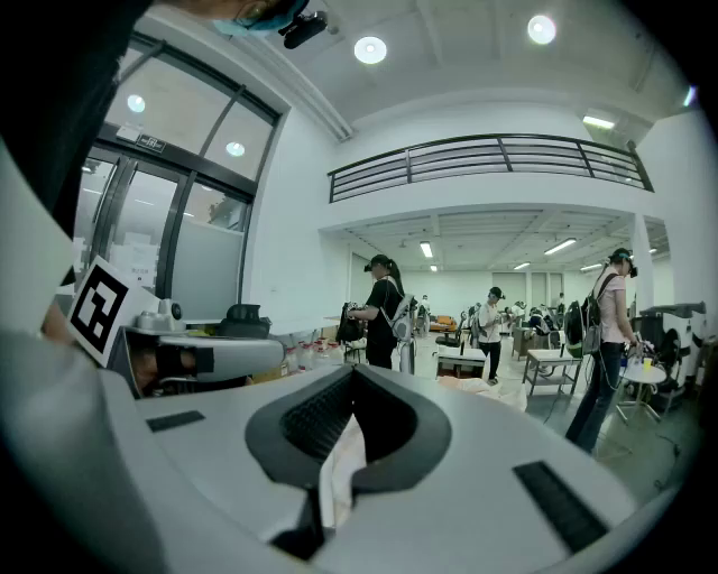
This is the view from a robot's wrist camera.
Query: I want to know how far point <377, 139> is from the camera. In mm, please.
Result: Around 2852 mm.
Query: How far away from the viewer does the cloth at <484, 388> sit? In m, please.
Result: Maybe 0.623 m.
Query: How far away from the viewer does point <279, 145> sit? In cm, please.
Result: Roughly 218.3 cm from the viewpoint.
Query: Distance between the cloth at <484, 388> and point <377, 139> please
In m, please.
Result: Roughly 4.103 m.
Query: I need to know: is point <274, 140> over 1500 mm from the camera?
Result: Yes.
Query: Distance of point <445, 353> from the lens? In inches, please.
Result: It's about 75.1 in away.
